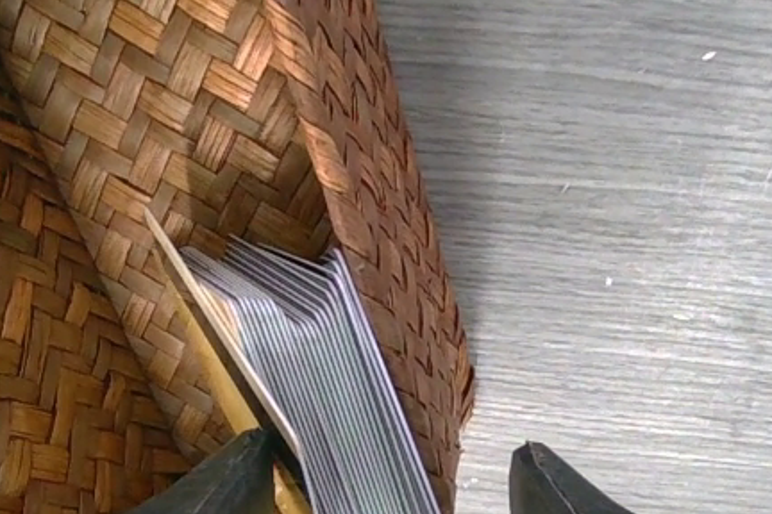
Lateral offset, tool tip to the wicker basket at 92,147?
8 centimeters left, roughly.

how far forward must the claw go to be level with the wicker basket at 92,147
Roughly 9 centimeters ahead of the tips.

